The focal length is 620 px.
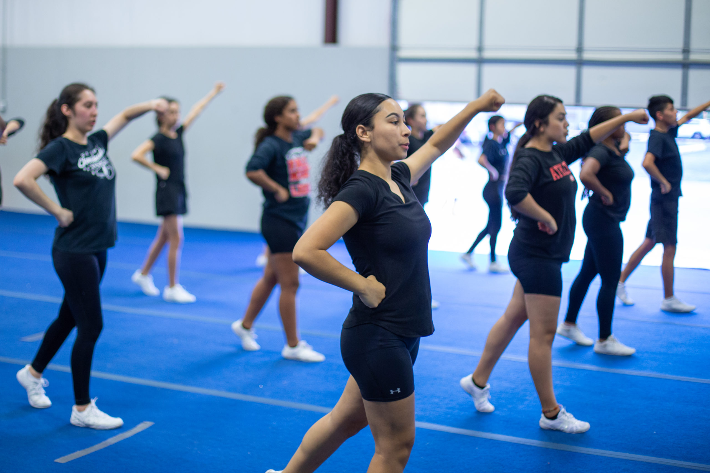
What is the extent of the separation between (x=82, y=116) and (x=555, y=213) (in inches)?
91.5

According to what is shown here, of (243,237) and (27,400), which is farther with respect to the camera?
(243,237)

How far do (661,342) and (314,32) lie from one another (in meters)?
6.93

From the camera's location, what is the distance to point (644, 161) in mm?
4891

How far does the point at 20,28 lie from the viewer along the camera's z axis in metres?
11.3

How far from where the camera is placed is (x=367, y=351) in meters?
1.85

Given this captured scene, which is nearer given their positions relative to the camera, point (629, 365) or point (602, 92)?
point (629, 365)

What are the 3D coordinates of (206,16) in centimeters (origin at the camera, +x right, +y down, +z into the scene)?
(-237, -352, 999)

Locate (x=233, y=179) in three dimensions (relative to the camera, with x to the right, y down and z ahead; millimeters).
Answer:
(-1952, -919, 10000)

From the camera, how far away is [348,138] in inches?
79.6

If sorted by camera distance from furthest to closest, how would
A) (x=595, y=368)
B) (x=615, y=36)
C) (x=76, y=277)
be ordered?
(x=615, y=36), (x=595, y=368), (x=76, y=277)

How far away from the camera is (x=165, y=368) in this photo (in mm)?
3879

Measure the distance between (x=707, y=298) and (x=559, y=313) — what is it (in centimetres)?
145

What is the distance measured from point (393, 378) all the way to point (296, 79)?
323 inches

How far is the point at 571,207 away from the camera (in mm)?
3016

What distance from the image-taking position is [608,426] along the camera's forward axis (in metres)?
3.07

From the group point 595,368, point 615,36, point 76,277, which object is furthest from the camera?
point 615,36

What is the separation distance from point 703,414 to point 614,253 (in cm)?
113

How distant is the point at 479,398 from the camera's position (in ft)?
10.6

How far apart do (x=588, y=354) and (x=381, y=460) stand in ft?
9.06

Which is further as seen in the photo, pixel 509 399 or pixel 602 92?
pixel 602 92

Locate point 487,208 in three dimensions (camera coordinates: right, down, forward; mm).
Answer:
(1939, -410, 9141)

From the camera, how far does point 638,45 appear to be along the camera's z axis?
7.98m
